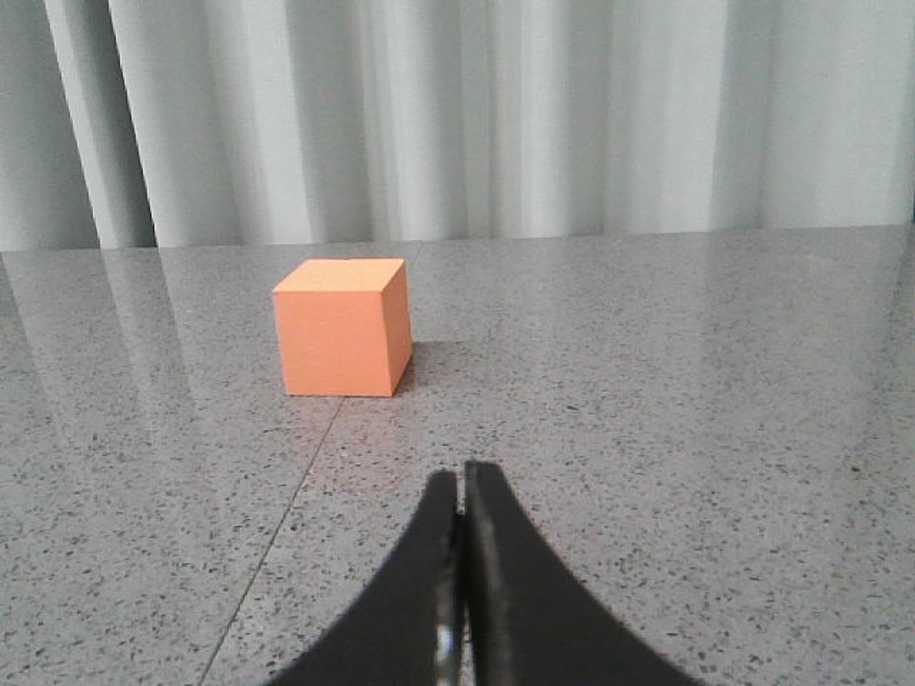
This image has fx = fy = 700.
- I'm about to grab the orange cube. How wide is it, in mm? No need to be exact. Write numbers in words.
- eighty millimetres
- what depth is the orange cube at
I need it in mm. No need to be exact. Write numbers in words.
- three hundred seventy-seven millimetres
